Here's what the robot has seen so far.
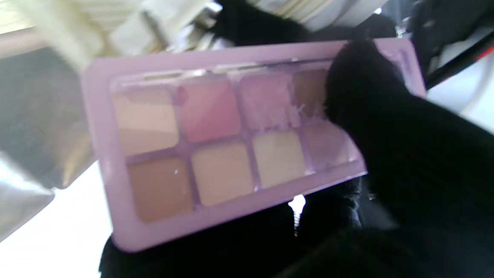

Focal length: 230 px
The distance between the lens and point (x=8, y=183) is 273 mm.
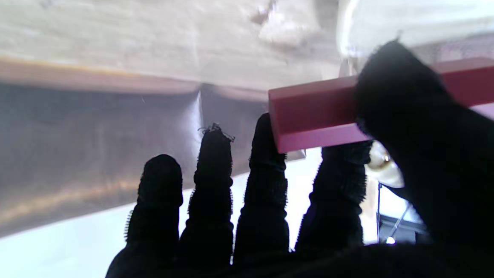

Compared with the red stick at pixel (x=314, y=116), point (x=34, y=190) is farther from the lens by 196 mm.
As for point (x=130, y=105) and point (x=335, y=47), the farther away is point (x=130, y=105).
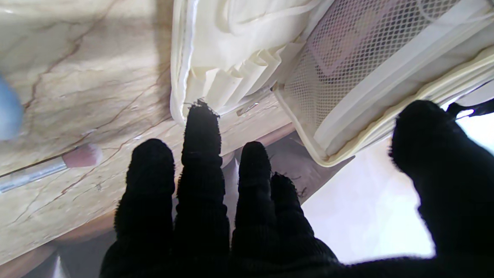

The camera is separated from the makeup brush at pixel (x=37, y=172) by 169 mm.
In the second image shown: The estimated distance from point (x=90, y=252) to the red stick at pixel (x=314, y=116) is 384 mm.
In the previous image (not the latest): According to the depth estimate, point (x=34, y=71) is 300 mm from the camera.
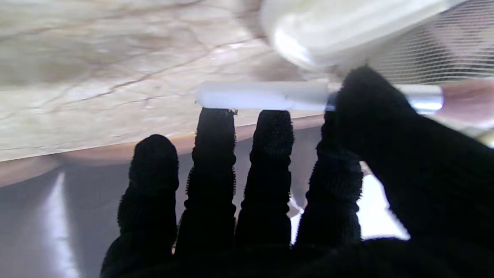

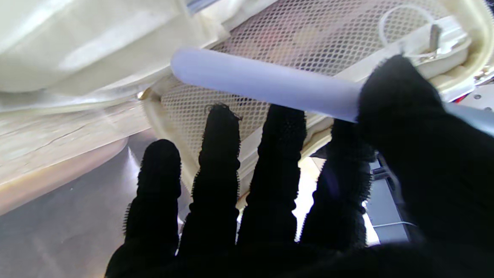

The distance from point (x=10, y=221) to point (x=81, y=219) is 82 mm.
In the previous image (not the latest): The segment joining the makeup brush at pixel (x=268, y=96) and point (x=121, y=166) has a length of 342 mm.
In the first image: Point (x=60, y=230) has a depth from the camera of 306 mm.
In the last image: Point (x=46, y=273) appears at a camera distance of 298 mm.
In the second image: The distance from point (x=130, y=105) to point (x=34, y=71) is 127 mm.
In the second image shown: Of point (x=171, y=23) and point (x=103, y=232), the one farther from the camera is point (x=103, y=232).
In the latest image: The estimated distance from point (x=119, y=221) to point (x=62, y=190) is 100 mm.
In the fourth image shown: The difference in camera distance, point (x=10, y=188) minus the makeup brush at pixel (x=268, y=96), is 183 mm.
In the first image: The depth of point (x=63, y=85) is 363 mm.
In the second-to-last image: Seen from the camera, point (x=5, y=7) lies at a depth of 89 mm.
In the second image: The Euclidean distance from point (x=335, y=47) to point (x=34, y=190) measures 417 mm.
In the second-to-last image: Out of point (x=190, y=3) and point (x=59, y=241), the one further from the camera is point (x=59, y=241).
